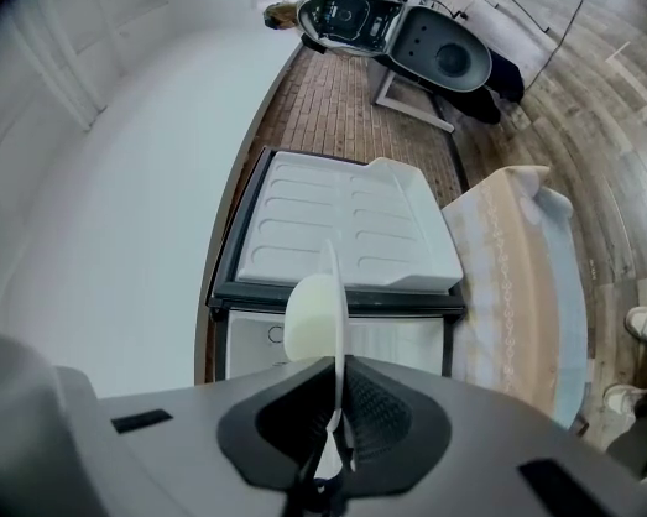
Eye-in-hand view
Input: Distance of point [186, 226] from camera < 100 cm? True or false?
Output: true
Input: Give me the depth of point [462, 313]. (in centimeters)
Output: 31.8 cm from the camera.
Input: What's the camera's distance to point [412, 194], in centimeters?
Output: The depth is 43.3 cm.
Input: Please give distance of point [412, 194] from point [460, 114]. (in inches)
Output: Roughly 60.4 in in a straight line.
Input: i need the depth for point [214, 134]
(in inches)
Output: Roughly 28.7 in from the viewpoint.
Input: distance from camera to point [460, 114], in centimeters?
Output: Roughly 110.9 cm.
